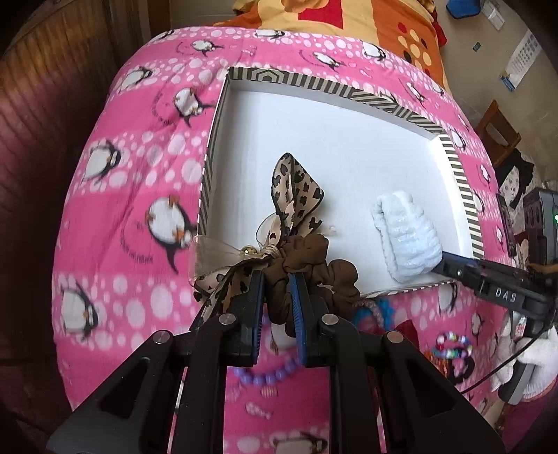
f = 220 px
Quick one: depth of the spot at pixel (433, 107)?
approximately 29.6 centimeters

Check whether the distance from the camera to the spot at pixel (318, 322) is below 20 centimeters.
yes

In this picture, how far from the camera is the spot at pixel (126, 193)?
approximately 15.1 centimeters

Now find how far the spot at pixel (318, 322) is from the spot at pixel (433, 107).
approximately 46.9 centimeters

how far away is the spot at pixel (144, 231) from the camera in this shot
approximately 14.8 centimeters

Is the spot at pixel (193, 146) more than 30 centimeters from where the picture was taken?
no

